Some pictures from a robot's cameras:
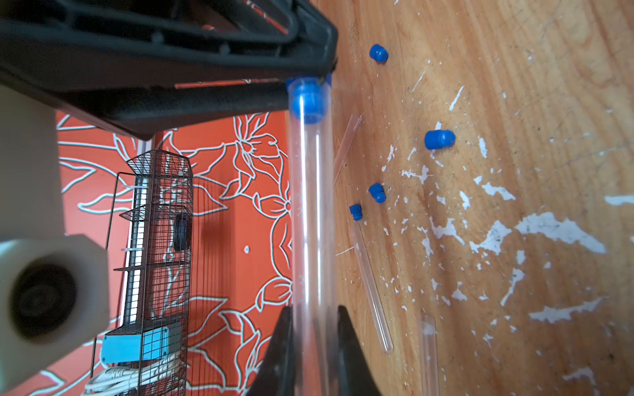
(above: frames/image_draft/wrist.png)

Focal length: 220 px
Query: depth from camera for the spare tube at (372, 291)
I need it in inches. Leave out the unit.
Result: 11.5
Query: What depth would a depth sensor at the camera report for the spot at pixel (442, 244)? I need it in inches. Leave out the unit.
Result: 7.7
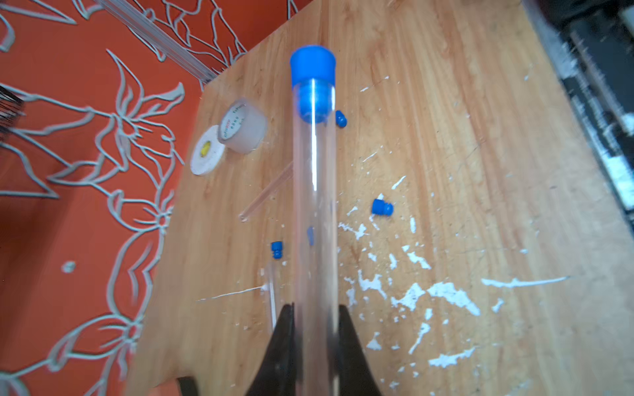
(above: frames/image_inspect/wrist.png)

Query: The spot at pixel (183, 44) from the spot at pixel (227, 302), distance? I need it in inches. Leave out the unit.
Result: 28.3
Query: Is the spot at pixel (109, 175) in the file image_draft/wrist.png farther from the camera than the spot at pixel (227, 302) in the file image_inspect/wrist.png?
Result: Yep.
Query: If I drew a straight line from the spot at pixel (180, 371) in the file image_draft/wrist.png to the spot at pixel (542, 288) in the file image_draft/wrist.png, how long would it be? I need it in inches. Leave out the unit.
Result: 23.3
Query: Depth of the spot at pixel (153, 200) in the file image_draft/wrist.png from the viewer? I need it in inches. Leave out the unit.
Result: 22.3
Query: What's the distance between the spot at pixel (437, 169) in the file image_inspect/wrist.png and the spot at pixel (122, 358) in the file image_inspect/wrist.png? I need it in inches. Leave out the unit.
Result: 26.7
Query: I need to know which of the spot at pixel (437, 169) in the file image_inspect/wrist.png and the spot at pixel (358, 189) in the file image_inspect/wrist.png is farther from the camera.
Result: spot at pixel (358, 189) in the file image_inspect/wrist.png
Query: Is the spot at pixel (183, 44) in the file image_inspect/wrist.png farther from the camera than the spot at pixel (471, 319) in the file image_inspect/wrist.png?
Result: Yep.
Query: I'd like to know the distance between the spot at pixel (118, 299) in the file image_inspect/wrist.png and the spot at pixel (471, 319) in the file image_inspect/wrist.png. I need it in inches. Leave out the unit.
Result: 25.3
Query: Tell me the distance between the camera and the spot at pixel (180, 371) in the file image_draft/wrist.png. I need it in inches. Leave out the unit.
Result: 17.6
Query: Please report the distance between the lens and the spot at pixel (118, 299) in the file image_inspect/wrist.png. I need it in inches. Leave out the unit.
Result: 18.7
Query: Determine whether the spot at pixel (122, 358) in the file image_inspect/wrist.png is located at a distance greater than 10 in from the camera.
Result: Yep.
